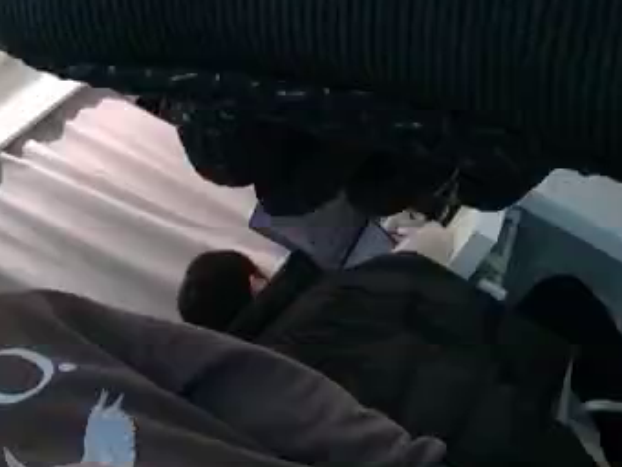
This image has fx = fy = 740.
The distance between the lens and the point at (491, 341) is 136.0 centimeters.
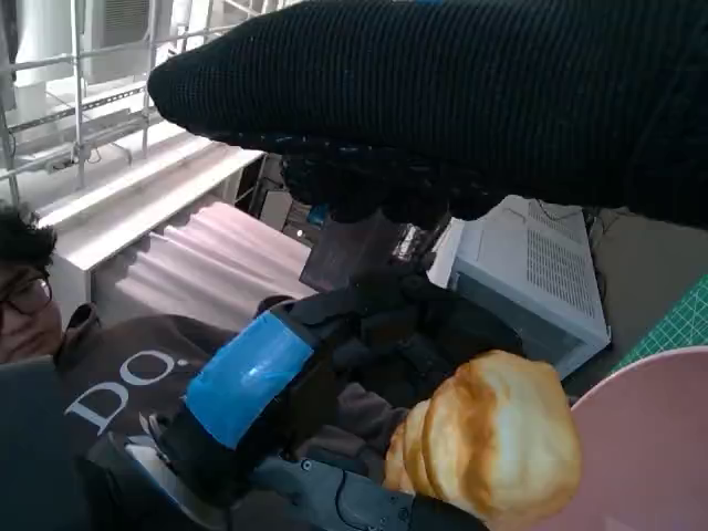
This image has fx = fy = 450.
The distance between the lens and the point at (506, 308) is 184.2 centimeters.
